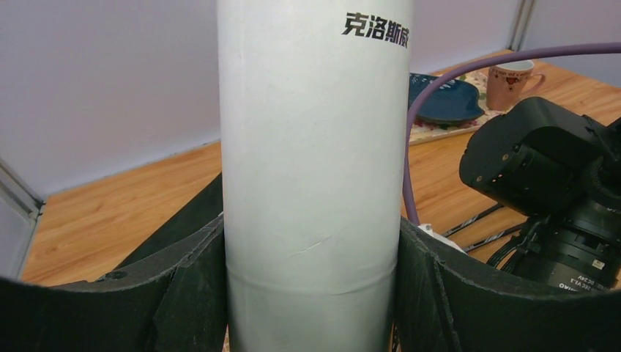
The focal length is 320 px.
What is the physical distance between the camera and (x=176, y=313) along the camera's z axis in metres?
0.081

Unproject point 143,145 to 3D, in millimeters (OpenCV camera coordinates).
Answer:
(-343, -67, 624)

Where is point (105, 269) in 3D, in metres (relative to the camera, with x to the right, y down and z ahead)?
(-0.298, 0.128, 0.443)

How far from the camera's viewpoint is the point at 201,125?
2.122ft

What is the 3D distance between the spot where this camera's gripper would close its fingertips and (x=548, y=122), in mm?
142

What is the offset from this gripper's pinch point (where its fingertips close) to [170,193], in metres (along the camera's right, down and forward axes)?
(-0.251, 0.007, 0.400)

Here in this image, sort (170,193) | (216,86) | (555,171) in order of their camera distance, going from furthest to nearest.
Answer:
(216,86), (170,193), (555,171)

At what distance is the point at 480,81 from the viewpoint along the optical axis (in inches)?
27.37

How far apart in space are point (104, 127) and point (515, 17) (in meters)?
0.992

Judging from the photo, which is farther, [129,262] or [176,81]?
[176,81]

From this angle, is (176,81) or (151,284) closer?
(151,284)

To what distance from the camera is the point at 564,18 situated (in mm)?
730

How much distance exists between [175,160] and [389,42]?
0.610 m

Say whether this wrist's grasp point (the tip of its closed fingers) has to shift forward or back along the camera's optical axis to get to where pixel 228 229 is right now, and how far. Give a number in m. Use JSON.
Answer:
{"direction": "back", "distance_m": 0.049}

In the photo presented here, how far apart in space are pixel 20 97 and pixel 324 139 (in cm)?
64.8

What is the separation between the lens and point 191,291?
0.090 metres

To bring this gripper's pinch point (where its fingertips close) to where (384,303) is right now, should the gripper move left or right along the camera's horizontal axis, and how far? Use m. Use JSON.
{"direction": "right", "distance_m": 0.024}

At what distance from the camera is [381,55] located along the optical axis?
8.5 centimetres

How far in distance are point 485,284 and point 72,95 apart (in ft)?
2.182

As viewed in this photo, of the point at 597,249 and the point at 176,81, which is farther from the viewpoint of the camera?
the point at 176,81

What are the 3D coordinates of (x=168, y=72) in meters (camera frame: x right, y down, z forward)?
(-0.266, -0.192, 0.568)

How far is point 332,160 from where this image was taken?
0.085 metres

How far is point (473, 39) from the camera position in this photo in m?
0.800

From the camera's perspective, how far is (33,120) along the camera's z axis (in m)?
0.528

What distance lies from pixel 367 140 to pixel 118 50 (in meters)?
0.586

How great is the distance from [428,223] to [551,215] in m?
0.236

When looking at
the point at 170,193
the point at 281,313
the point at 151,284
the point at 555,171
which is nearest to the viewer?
the point at 151,284
